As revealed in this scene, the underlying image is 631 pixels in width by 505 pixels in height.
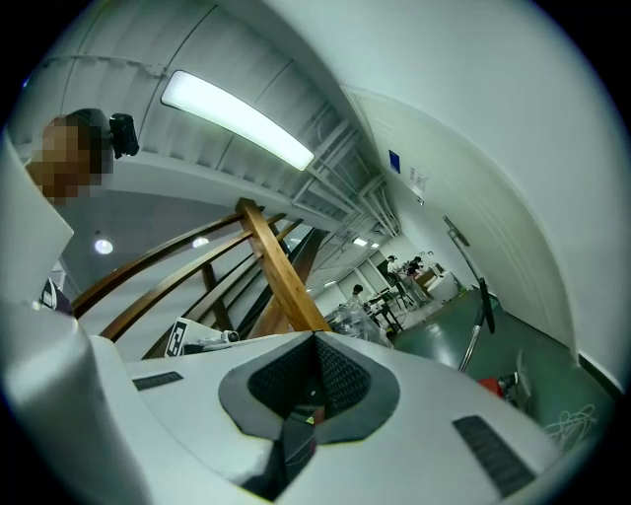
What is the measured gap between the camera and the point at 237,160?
120.5 centimetres

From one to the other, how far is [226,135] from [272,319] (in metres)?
1.531

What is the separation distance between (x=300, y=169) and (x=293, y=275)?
99.7 cm

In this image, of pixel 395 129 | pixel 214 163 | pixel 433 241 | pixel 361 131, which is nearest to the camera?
pixel 395 129

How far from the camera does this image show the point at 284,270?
40.61 inches

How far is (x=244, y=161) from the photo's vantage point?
4.112ft

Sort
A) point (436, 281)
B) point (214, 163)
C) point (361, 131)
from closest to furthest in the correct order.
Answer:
point (214, 163) < point (361, 131) < point (436, 281)

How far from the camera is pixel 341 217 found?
9.607 feet

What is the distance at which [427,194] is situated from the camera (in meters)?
1.109

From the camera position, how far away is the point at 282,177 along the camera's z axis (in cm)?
166.2

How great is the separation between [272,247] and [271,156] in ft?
3.343

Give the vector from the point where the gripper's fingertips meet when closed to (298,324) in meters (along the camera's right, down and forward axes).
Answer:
(-0.109, 0.401, 0.811)

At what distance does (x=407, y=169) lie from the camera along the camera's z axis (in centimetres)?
107.1

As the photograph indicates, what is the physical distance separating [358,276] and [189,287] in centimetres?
482.1

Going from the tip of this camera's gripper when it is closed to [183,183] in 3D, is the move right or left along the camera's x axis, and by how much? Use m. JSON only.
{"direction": "left", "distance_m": 1.025}

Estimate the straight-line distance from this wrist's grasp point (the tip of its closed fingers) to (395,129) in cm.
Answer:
124.2

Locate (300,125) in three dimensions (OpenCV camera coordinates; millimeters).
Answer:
(-160, -1309, 1226)

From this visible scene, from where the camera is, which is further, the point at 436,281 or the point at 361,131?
the point at 436,281

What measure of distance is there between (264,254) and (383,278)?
4.591 m

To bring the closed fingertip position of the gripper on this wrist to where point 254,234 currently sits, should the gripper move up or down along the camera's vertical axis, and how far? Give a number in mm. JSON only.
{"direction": "up", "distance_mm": 222}

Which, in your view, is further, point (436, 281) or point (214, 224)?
point (436, 281)

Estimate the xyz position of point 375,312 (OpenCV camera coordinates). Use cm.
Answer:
(118.4, 114.0, 277.5)

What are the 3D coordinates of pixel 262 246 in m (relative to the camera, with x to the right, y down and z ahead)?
(-0.400, -0.069, 1.083)

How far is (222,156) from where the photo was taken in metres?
1.094

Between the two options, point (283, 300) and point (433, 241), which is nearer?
point (283, 300)

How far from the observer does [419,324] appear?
7.980ft

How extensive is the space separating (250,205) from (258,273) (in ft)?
5.803
